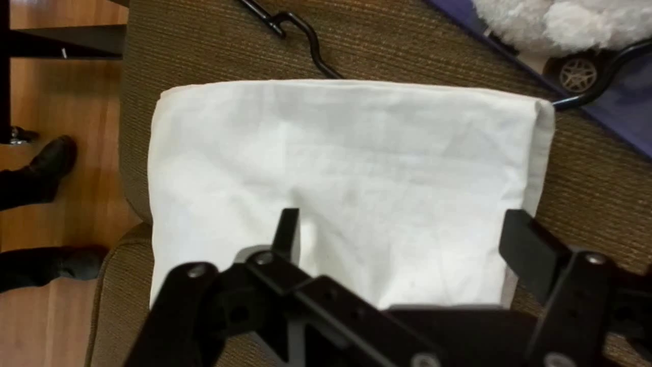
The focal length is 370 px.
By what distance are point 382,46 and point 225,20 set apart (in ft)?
0.45

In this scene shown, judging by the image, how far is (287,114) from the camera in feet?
0.86

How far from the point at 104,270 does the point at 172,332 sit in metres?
0.40

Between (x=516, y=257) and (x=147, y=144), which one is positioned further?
(x=147, y=144)

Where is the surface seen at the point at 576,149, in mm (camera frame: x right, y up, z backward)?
(149, 21, -225)

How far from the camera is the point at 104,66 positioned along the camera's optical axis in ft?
3.80

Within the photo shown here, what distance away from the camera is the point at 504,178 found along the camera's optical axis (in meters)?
0.21

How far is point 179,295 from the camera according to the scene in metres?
0.10

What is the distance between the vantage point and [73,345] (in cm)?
134.8

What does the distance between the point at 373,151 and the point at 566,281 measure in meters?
0.16

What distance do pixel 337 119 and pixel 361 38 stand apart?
67 millimetres

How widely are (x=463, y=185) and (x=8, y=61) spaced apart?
1.45 meters

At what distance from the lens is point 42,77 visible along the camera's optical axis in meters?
1.29

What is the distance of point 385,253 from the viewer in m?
0.27

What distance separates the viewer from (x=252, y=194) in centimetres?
28.3

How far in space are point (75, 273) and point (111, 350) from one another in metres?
0.95

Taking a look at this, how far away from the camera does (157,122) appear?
30.3cm

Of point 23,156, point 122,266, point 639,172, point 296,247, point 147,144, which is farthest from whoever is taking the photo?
point 23,156

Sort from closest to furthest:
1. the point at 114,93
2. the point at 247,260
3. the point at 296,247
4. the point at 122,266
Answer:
the point at 247,260 < the point at 296,247 < the point at 122,266 < the point at 114,93

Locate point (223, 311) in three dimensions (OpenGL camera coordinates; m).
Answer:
(-0.031, -0.037, -0.110)

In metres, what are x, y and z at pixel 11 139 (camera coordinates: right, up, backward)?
(-1.091, 0.155, -1.289)

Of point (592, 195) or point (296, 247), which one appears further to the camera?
point (592, 195)

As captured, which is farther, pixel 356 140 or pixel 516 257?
pixel 356 140
